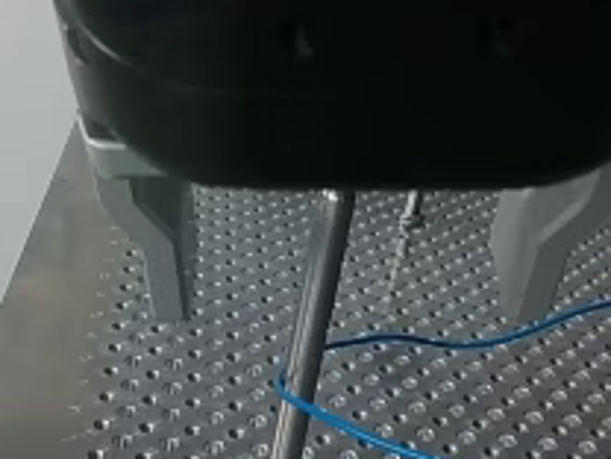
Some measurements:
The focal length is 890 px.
Query: distance camera the upright post at (298,389)
Report lengths in inches. Round it.
Result: 12 inches
Query: Can you tell me which is farther away, the surface at (403,363) or the surface at (4,63)?
Result: the surface at (4,63)
Query: Give the depth of the surface at (39,316) relative to the camera. Report lengths in inches. Round it.
Result: 18 inches
Query: depth check: the surface at (7,248) vs the surface at (22,457), which is farther
Result: the surface at (7,248)
Query: Give the 3D distance separating the surface at (403,363) and the upright post at (298,389). Report lengths in inches. Round it.
Result: 7 inches
